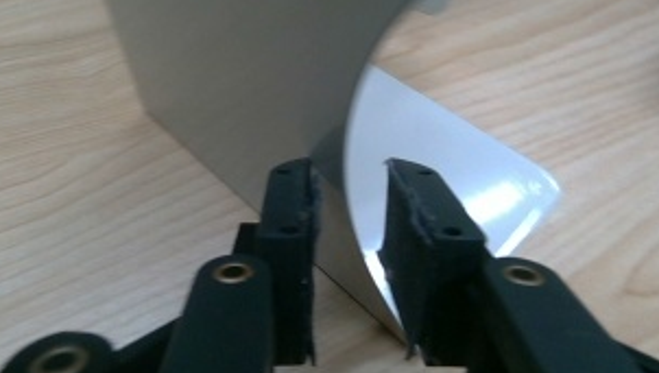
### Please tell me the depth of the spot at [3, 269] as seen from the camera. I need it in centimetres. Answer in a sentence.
Measured from the camera, the spot at [3, 269] is 13.9cm away.

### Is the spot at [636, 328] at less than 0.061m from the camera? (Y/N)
N

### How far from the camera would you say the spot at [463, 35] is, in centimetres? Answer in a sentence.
From where the picture was taken, the spot at [463, 35] is about 22.4cm away.

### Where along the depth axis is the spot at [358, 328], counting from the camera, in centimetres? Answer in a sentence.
The distance between the lens and the spot at [358, 328] is 13.3cm.

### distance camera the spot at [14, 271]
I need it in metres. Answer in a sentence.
In camera coordinates, the spot at [14, 271] has a depth of 0.139m.

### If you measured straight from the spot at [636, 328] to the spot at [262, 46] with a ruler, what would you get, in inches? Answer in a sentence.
The real-world distance between the spot at [636, 328] and the spot at [262, 46] is approximately 5.0in.

